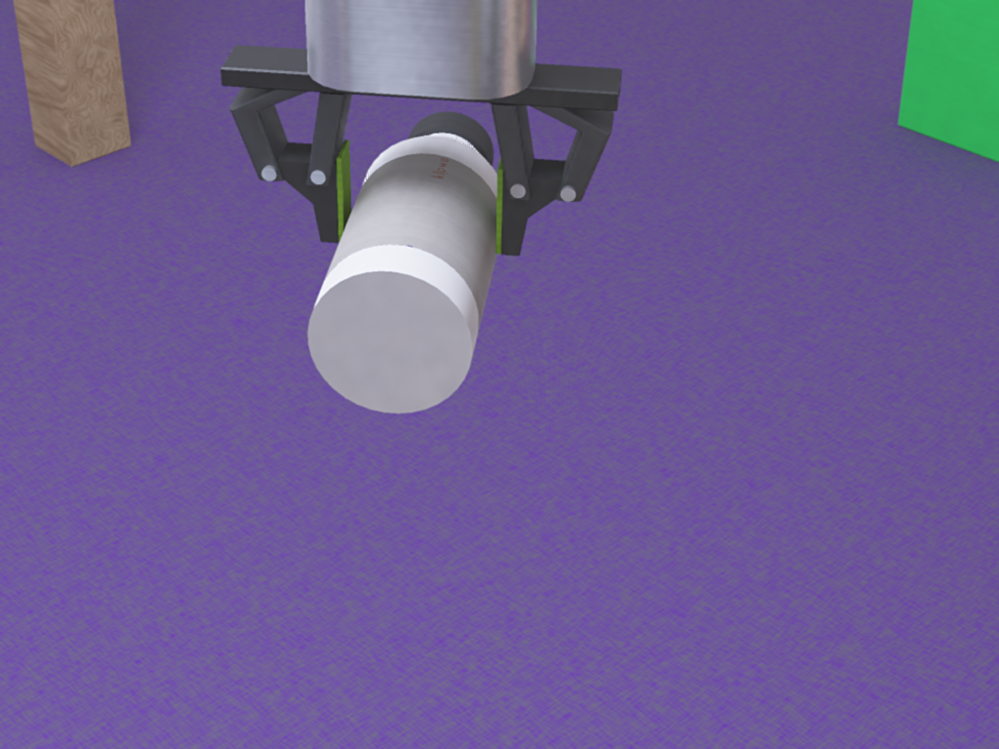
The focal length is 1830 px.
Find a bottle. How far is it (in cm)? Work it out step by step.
Location: (411, 270)
Edges: (343, 233), (488, 289)
Apparent size = √((488 − 343)² + (289 − 233)²) = 155 px
True size ≈ 4.5 cm
Distance = focal length × true size ÷ apparent size = 1830 × 4.5 ÷ 155 = 53.1 cm
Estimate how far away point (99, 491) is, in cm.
220.9
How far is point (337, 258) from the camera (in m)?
0.526
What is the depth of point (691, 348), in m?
2.483
